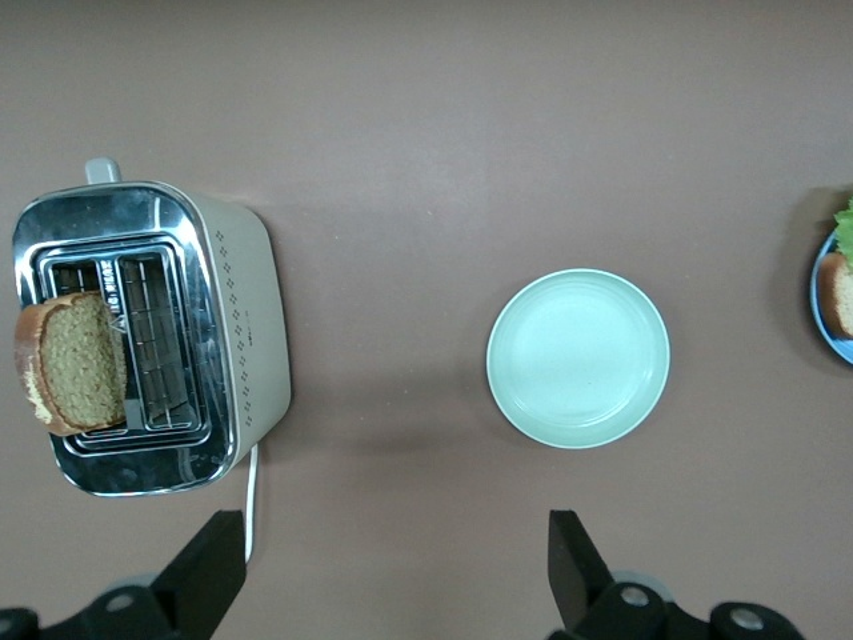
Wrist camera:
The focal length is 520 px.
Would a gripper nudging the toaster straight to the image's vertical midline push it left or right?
Right.

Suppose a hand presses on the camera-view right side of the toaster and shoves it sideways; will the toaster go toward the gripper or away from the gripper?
Away from the gripper.

